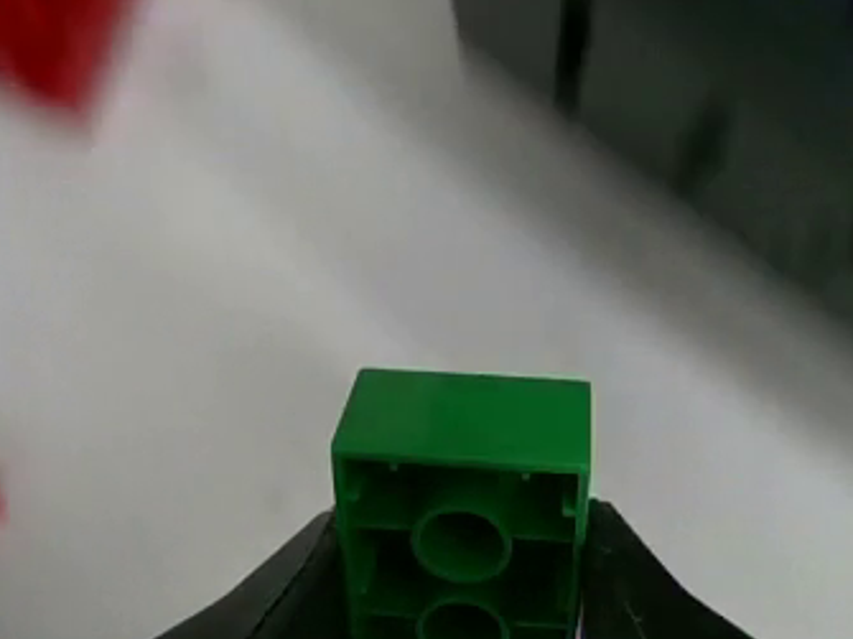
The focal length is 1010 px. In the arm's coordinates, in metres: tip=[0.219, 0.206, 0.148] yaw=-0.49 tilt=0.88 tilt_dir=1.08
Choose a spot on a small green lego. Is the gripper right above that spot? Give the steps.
Small green lego: at (462, 469)
Spot straight below the gripper: (469, 529)
Error right in the image ≈ 0.000 m
Error up in the image ≈ 0.010 m
Image right, in the arm's axes = (cos(yaw), sin(yaw)) = (cos(-0.49), sin(-0.49)) = (0.882, -0.471)
Image up, in the arm's axes = (-sin(yaw), cos(yaw)) = (0.471, 0.882)
Move = error right × image right + error up × image up = 0.000 × (0.882, -0.471) + 0.010 × (0.471, 0.882) = (0.005, 0.009) m
Goal = tip + move = (0.219, 0.206) + (0.005, 0.009) = (0.224, 0.215) m
Distance to move = √(0.005² + 0.009²) = 0.010 m
Lined up (within 0.02 m)? 0.010 < 0.02, so yes
